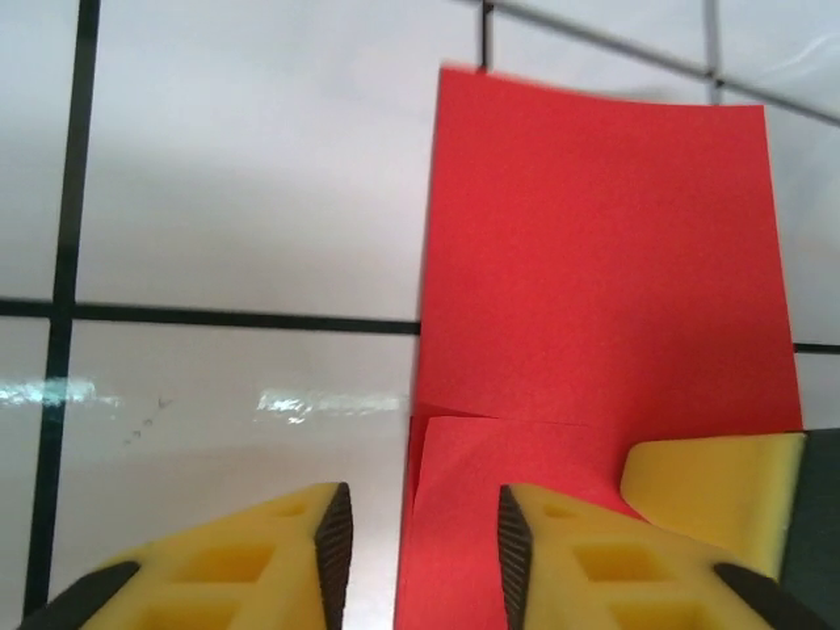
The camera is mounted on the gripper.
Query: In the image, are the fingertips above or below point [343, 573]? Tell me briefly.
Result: In the image, the fingertips are above point [343, 573].
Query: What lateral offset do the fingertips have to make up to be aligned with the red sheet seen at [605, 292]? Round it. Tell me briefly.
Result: Best guess: 6 cm to the right.
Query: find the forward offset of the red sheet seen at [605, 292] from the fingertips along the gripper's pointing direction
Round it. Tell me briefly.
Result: 8 cm ahead.
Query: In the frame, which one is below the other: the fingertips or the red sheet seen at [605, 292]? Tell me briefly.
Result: In the frame, the fingertips are below the red sheet seen at [605, 292].
